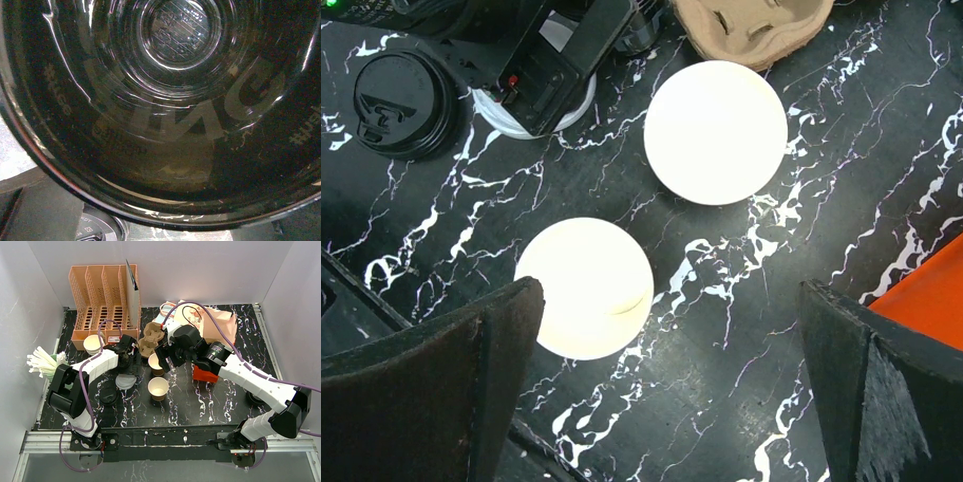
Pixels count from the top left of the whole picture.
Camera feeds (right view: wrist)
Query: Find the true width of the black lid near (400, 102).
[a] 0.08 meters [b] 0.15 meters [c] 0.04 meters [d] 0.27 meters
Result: [a] 0.08 meters
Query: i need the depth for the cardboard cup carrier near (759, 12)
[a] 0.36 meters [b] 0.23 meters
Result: [a] 0.36 meters
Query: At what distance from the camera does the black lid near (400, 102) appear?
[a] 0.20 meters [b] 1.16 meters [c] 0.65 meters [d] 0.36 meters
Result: [d] 0.36 meters
